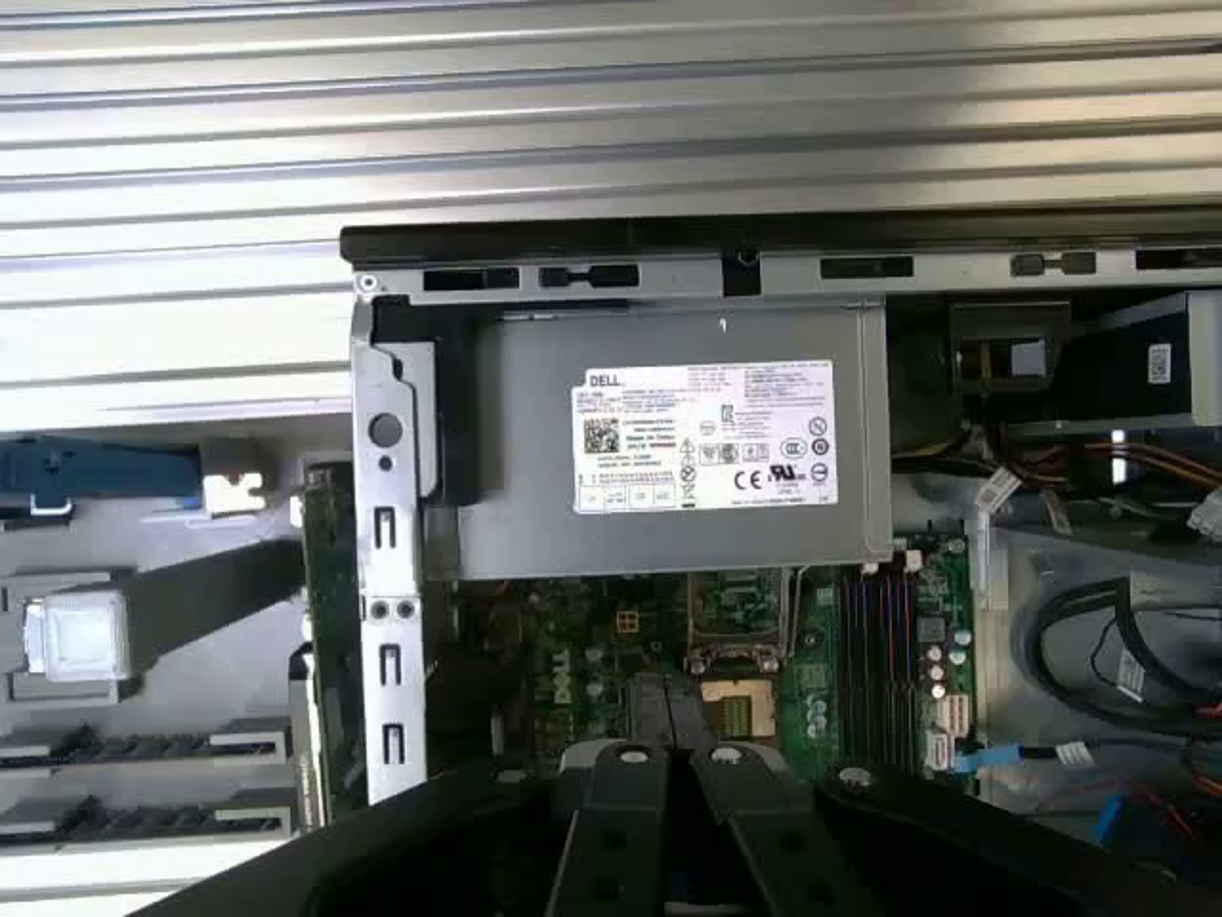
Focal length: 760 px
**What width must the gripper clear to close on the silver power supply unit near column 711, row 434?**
roughly 7.8 cm

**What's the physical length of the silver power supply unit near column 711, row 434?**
roughly 12.0 cm

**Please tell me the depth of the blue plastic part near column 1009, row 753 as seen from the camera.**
roughly 35.5 cm

